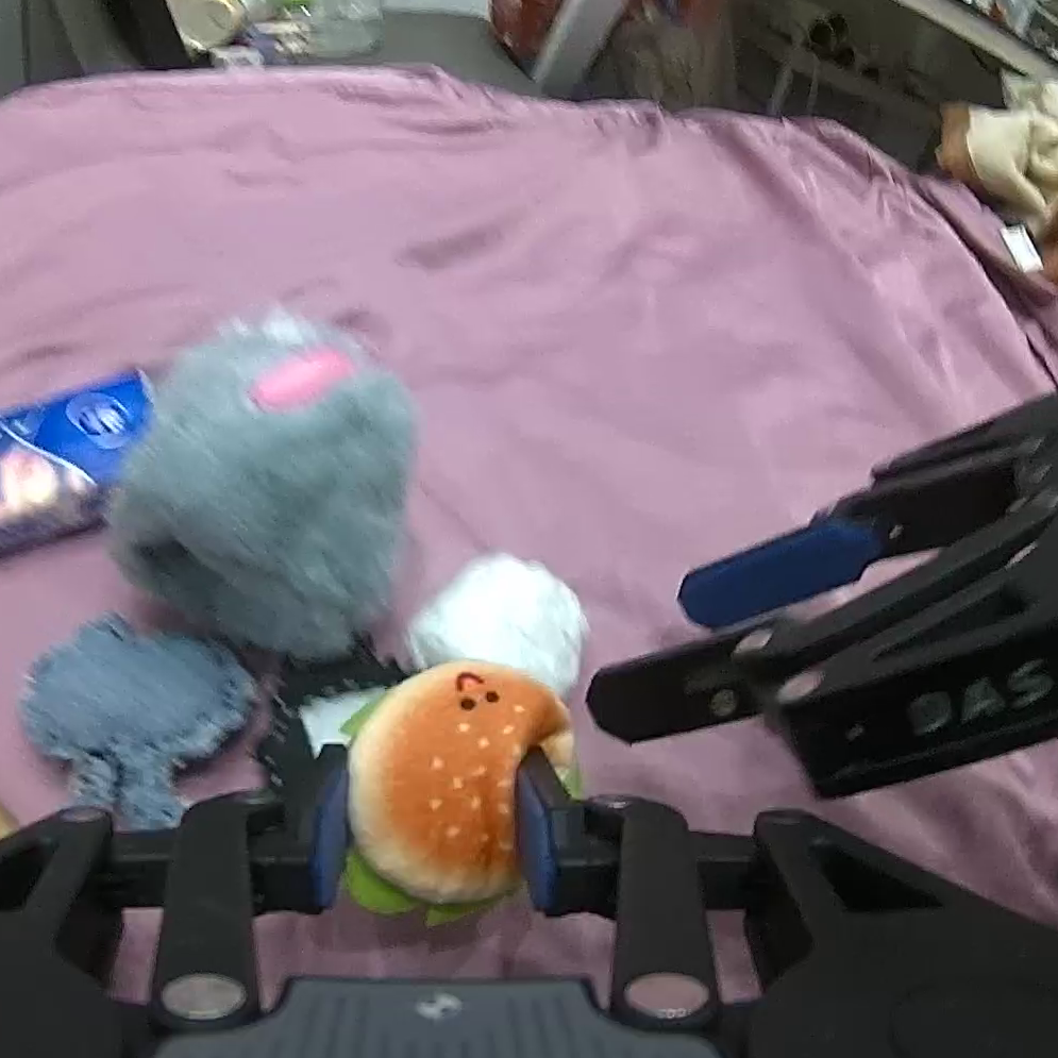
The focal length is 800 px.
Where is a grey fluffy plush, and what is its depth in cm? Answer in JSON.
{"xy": [264, 523], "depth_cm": 17.7}
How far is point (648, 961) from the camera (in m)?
0.065
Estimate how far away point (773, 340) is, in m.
0.360
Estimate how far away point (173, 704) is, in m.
0.201
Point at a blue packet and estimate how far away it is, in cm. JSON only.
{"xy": [39, 465], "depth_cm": 23.8}
